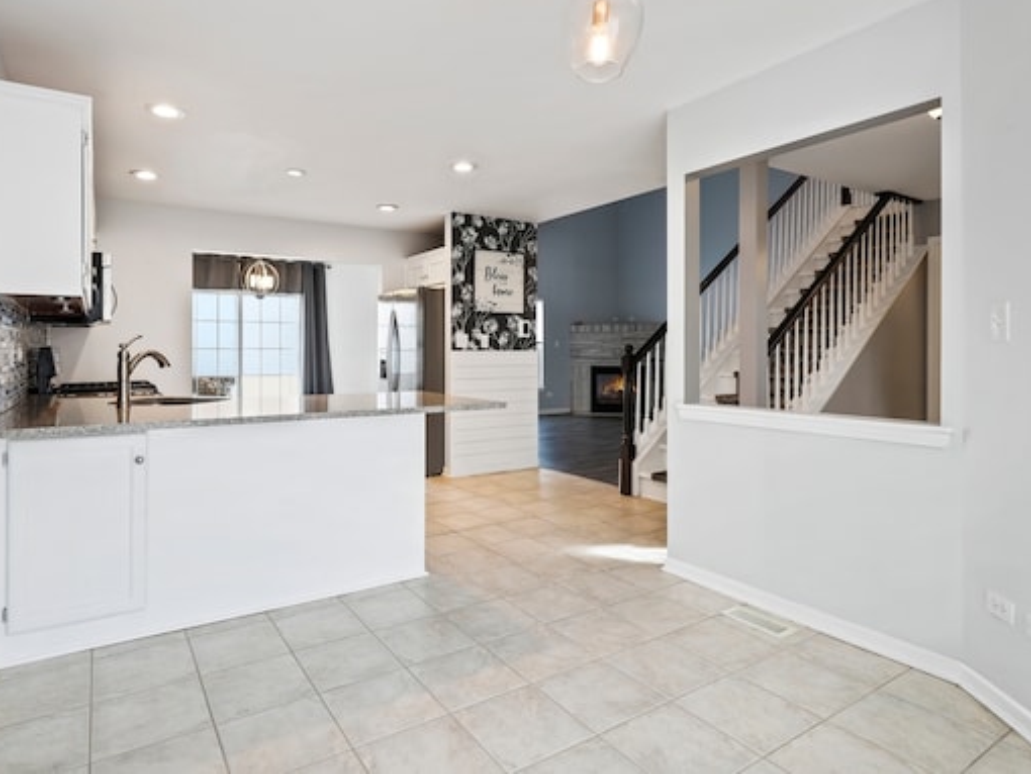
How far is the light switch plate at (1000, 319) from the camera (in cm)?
211.1
